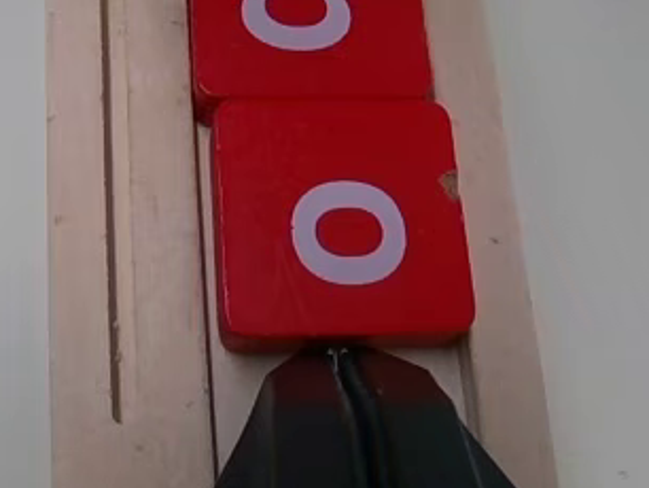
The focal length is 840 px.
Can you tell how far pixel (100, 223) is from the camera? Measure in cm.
10.7 centimeters

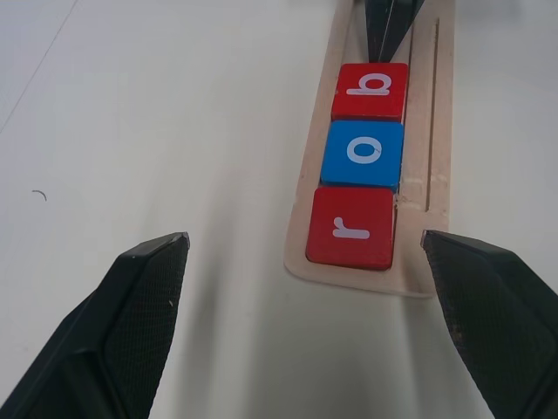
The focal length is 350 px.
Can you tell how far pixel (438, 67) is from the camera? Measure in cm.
14.9 centimeters

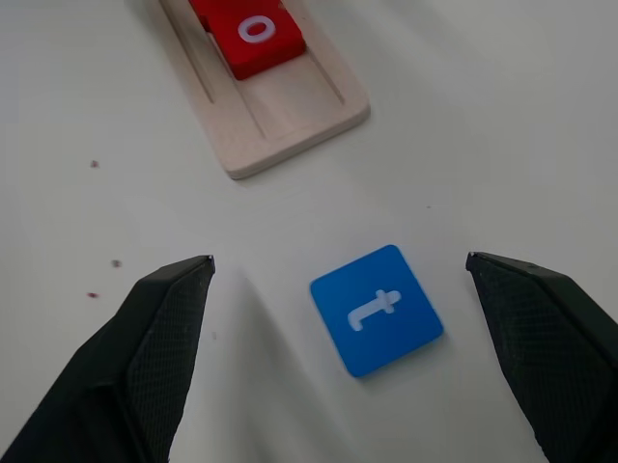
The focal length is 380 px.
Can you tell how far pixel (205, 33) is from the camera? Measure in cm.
17.5 centimeters

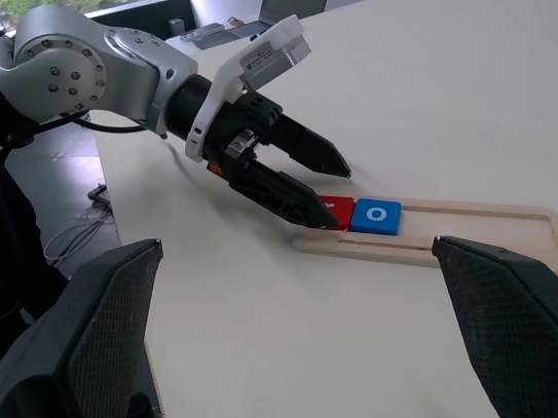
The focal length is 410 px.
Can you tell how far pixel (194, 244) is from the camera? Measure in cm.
30.4 centimeters

